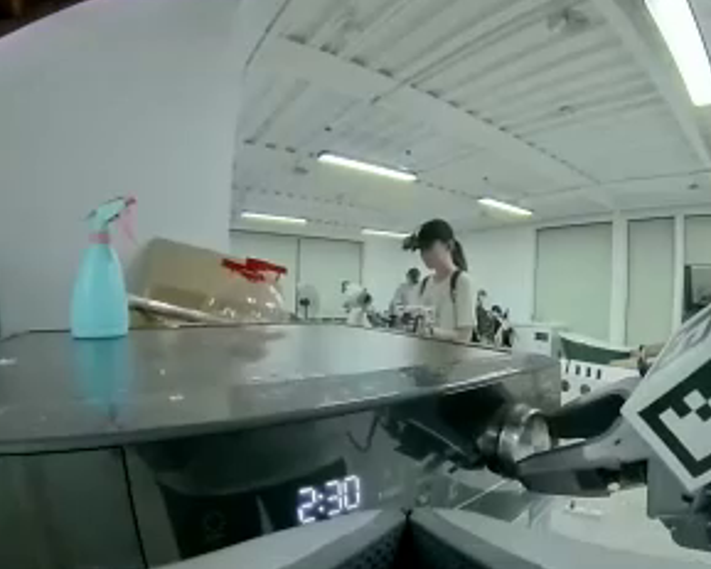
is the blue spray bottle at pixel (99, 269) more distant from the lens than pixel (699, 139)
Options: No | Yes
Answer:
No
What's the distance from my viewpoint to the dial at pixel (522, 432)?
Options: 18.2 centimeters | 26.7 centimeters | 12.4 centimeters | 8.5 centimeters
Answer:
26.7 centimeters
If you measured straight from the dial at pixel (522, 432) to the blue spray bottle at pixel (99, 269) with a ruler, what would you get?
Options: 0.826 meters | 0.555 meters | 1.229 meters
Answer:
0.555 meters
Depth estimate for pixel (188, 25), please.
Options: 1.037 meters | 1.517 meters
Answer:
1.517 meters
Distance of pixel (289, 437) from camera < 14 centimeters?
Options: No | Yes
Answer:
No
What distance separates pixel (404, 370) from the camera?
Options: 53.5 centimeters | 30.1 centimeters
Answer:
30.1 centimeters
